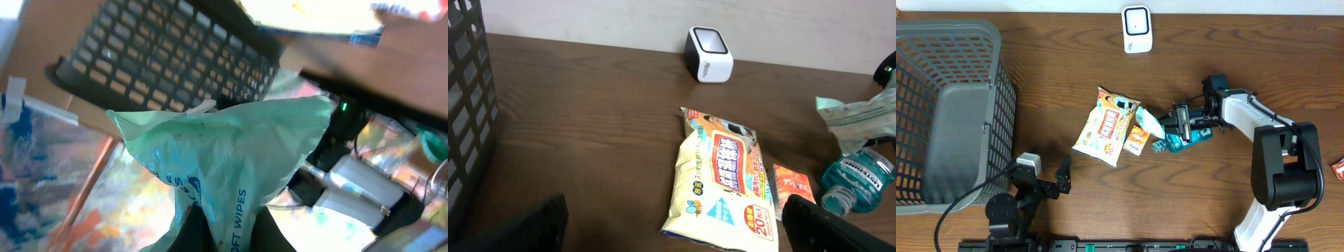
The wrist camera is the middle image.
[request] Which is closest to the pincers, the scanner at (x=708, y=54) or the pack at (x=861, y=113)?
[reply] The pack
